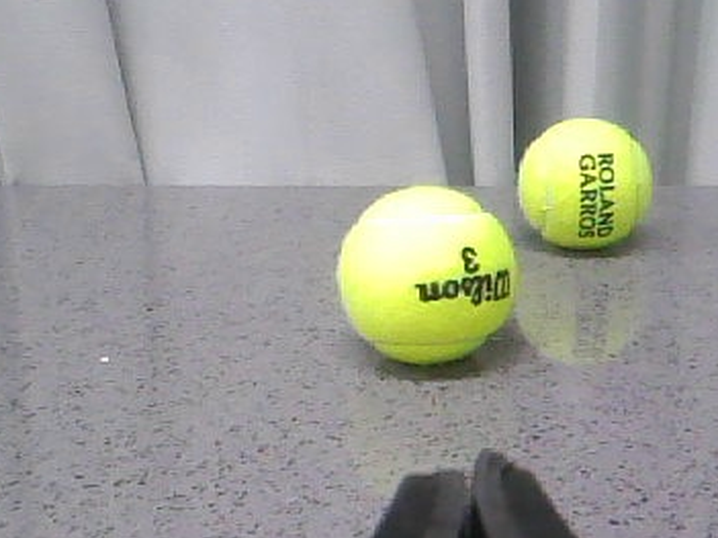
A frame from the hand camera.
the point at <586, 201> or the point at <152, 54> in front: The point at <586, 201>
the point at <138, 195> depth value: 66.2 centimeters
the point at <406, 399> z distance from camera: 36.1 centimeters
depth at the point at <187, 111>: 66.6 centimeters
